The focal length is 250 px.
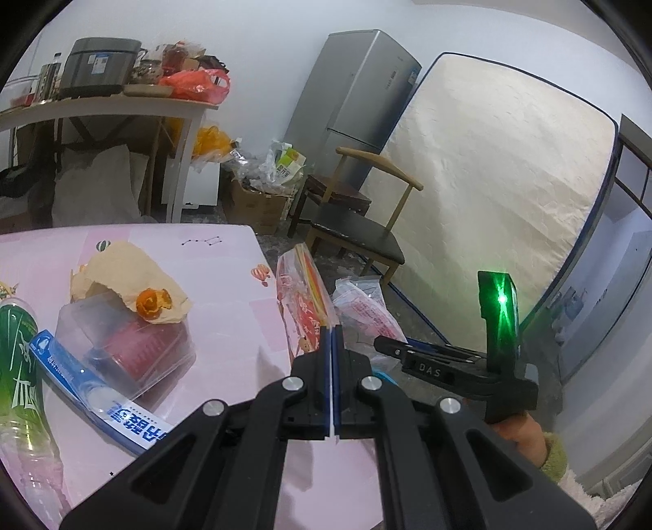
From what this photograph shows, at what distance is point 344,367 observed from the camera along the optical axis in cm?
9.0

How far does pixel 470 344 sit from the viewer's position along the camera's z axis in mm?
1215

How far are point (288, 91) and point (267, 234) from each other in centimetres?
125.8

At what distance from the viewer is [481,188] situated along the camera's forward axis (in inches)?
45.90

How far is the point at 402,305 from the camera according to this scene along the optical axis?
1.48m

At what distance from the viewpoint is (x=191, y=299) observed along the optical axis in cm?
31.8

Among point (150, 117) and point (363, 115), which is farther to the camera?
point (363, 115)

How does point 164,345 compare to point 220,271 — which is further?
point 220,271

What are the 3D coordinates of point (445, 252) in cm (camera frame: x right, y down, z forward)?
(69.1, -12.6, 133.2)

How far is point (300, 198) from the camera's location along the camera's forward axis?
1.48m

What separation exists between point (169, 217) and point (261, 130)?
113.4 cm

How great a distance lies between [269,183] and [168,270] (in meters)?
1.17

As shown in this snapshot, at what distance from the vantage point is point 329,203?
1151 millimetres

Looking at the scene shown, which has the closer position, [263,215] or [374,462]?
[374,462]

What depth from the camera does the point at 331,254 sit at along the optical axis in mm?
1640

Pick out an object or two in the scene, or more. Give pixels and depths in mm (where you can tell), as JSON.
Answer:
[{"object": "green-labelled clear plastic bottle", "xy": [18, 367]}, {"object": "pink table", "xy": [212, 261], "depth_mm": 395}, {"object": "brown paper bag", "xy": [130, 273], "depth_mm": 209}]

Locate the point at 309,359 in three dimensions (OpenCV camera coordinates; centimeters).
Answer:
(-0.6, 3.3, 9.5)

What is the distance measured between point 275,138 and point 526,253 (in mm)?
2013
